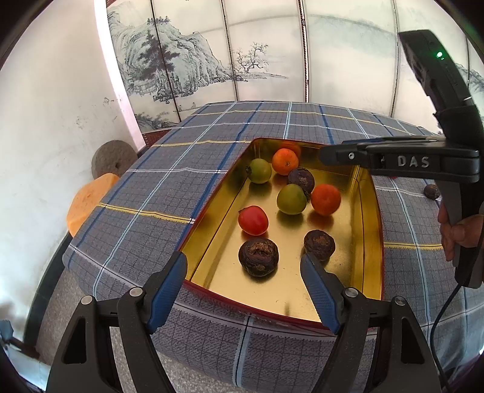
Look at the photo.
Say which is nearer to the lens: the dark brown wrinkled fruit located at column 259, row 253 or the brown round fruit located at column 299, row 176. dark brown wrinkled fruit
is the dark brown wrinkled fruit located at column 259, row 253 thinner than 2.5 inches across yep
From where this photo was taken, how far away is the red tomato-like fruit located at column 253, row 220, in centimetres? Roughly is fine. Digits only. 20
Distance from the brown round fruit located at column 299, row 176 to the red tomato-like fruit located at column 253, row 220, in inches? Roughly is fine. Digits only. 4
